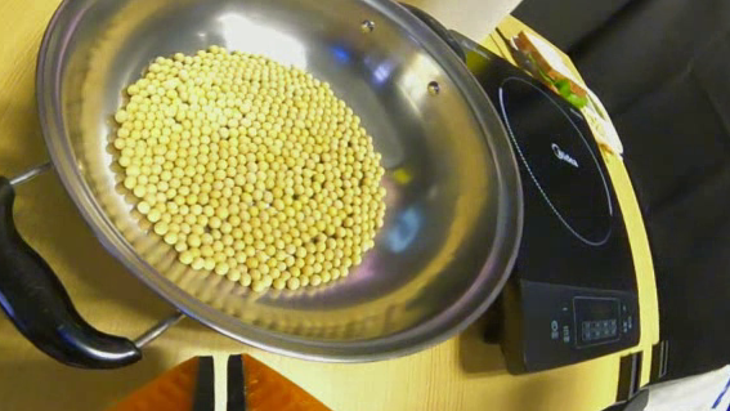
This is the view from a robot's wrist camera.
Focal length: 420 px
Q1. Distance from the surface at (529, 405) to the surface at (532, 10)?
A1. roughly 40.1 inches

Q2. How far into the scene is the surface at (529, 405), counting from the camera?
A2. roughly 11.6 inches

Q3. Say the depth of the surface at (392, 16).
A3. roughly 11.0 inches

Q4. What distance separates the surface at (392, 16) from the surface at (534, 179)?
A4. roughly 7.3 inches

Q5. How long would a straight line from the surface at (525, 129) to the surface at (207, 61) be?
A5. roughly 11.3 inches

